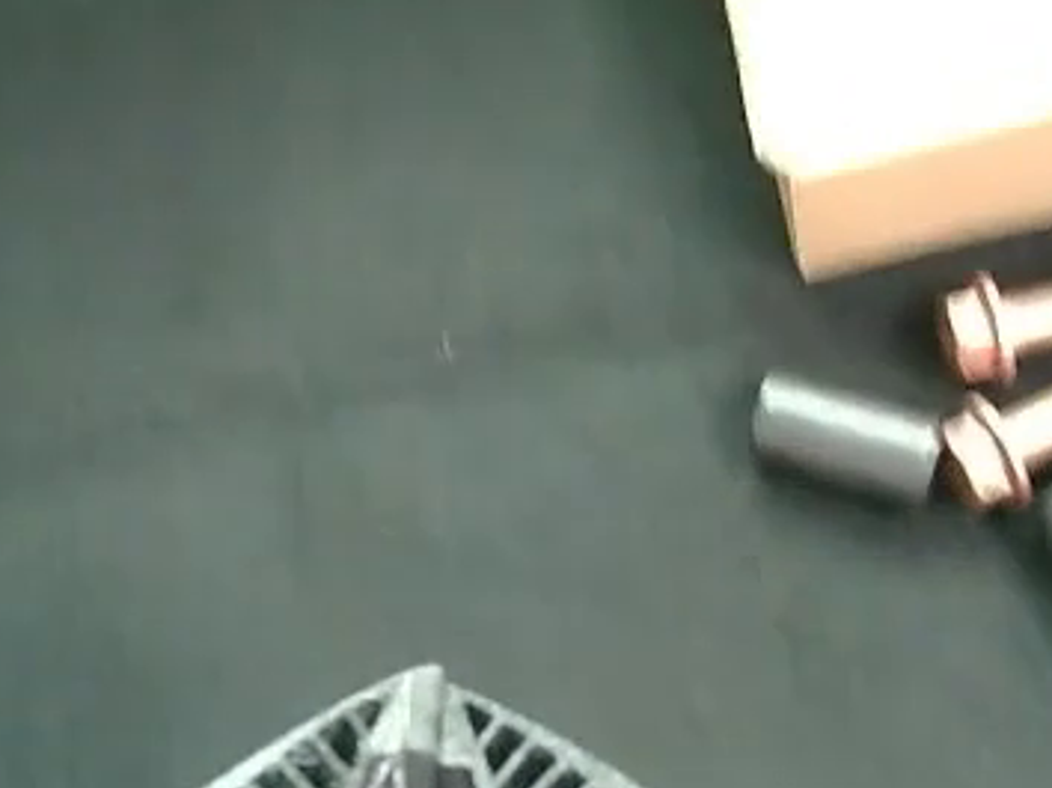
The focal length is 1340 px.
the lone sleeve at x=845, y=438 grasp width: 1.8 centimetres.
true length of the lone sleeve at x=845, y=438: 3.5 centimetres.
